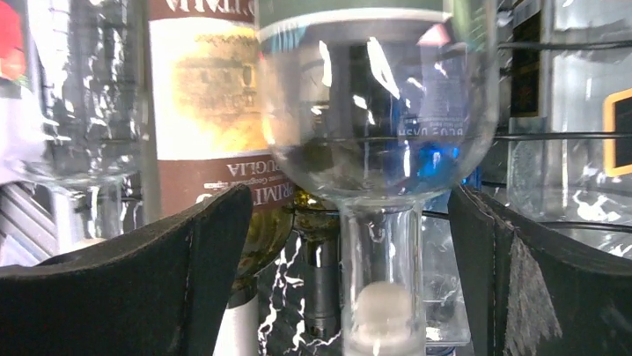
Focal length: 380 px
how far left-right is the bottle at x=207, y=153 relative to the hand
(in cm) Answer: That's 6.2cm left.
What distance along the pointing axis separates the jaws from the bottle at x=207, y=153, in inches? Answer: Still 0.9in.
